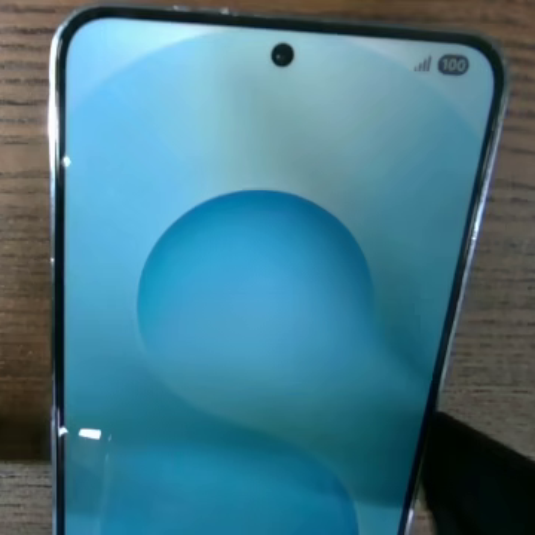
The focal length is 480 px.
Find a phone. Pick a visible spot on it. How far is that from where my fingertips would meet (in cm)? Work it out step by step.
Where the fingertips would meet: at (191, 439), depth ≈ 9.5 cm
Phone: at (272, 143), depth ≈ 7.8 cm
Ahead = object depth - fingertip depth = 7.8 - 9.5 = -1.7 cm
Right of the fingertips ≈ 1.3 cm
Down from the fingertips ≈ -5.4 cm
Straight-line distance = √(ahead² + right² + down²) = √((-1.7)² + 1.3² + (-5.4)²) = 5.8 cm
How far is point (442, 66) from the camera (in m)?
0.08
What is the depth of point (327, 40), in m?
0.07
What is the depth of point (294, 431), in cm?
9.1
